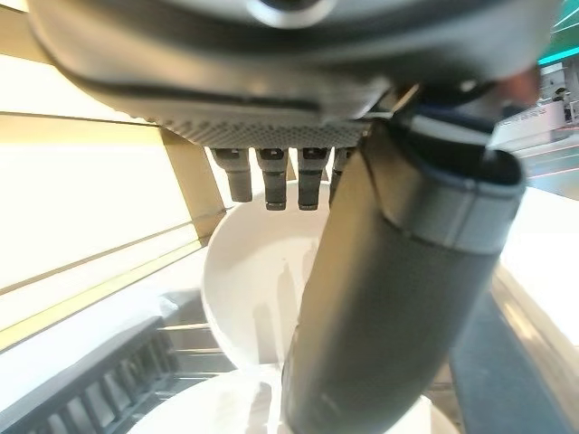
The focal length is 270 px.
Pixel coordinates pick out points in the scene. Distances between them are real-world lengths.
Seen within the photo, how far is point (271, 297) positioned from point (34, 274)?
404 mm

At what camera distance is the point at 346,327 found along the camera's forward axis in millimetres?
66

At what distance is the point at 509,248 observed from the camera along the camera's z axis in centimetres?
22.5

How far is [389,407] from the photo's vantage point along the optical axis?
0.241 ft

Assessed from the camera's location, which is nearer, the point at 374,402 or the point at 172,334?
the point at 374,402

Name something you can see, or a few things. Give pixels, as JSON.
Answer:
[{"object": "white plate", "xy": [249, 289]}]

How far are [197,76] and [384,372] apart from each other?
0.249ft

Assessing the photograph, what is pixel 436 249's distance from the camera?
0.055 meters

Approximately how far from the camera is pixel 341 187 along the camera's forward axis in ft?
0.225

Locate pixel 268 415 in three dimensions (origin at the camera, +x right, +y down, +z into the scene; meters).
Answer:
(-0.020, 0.110, 0.162)

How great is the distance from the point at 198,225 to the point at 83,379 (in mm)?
510

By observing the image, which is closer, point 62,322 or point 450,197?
point 450,197

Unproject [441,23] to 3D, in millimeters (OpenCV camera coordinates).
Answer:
(20, -29, 40)

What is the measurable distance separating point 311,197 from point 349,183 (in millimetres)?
94

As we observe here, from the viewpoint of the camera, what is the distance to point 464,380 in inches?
5.22

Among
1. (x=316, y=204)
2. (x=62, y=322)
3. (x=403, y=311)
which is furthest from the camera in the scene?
(x=62, y=322)

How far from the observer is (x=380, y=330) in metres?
0.064

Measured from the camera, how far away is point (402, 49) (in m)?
0.044
